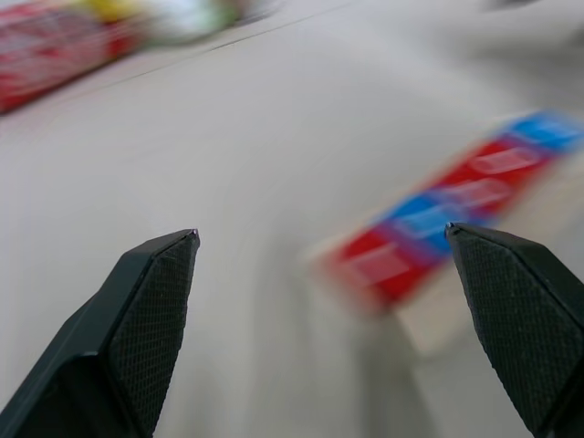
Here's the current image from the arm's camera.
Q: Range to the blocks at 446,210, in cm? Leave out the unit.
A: 16.2
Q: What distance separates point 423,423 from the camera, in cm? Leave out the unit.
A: 10.9
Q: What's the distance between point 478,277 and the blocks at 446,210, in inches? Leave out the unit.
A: 3.2
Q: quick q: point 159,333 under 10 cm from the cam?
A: yes
